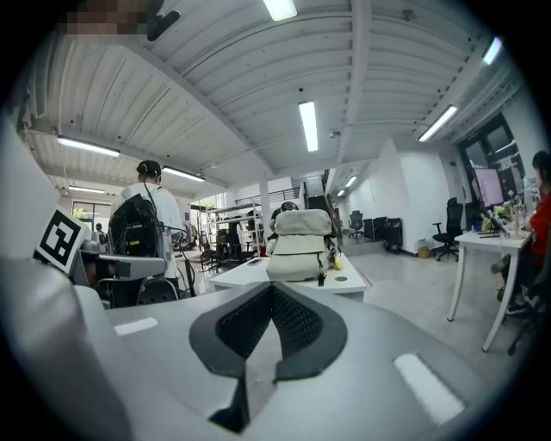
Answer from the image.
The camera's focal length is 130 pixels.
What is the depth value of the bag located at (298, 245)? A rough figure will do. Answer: Somewhere near 60 cm.
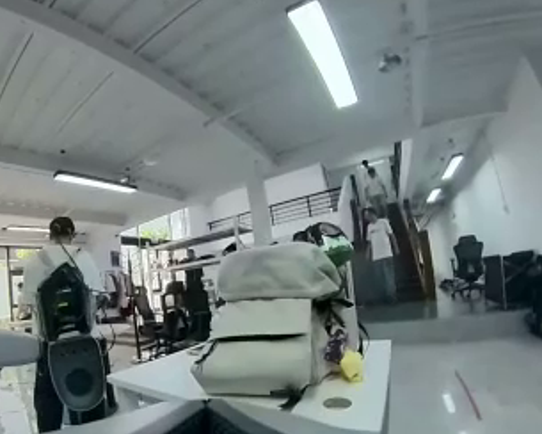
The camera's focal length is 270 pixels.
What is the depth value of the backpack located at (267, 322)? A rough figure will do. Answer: Somewhere near 56 cm.
